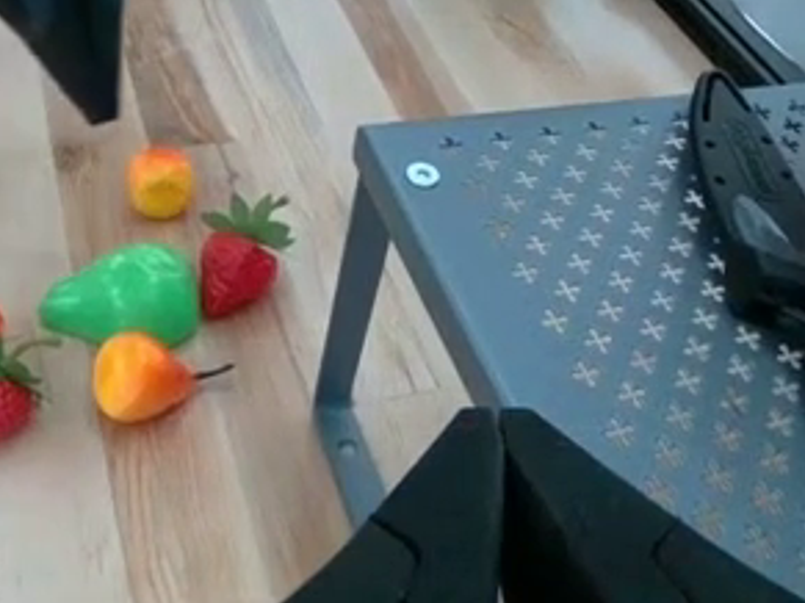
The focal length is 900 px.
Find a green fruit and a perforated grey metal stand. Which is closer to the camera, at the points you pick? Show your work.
Green fruit: at (131, 289), depth: about 34.7 cm
Perforated grey metal stand: at (532, 206), depth: about 24.1 cm
Comparison: 24.1 < 34.7
Closer to the camera: perforated grey metal stand
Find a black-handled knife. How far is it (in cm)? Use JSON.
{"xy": [795, 275], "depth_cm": 22.0}
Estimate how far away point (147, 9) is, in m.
0.504
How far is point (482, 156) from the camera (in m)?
0.251
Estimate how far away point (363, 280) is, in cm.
29.2
